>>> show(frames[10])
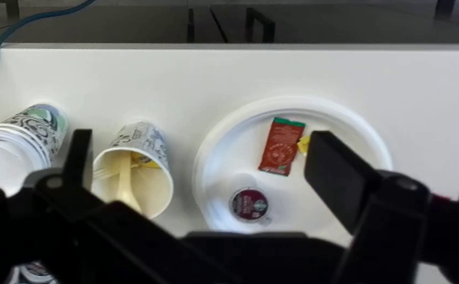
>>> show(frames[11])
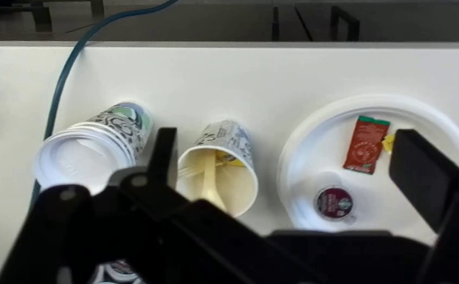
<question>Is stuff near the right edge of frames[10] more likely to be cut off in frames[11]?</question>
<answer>Yes</answer>
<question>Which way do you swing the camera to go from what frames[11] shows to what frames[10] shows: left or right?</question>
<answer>Right</answer>
